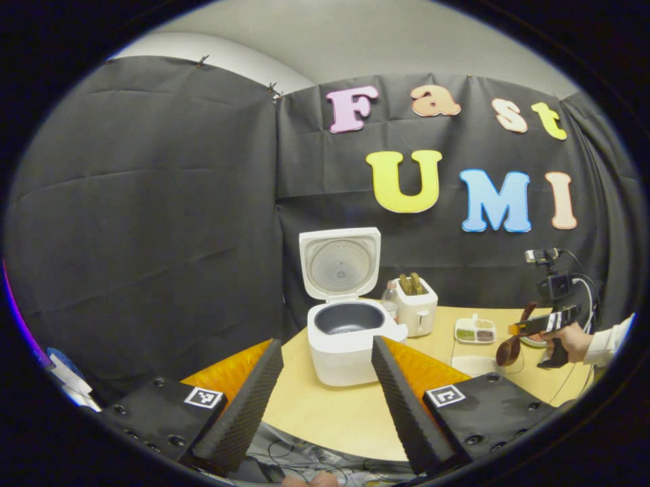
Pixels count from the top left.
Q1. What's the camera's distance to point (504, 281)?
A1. 771 mm

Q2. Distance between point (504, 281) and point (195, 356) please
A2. 1473 mm

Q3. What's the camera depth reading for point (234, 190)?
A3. 930 mm

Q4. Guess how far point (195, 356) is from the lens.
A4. 674 mm

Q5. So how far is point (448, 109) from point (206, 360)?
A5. 1762 mm

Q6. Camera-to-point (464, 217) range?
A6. 834 mm

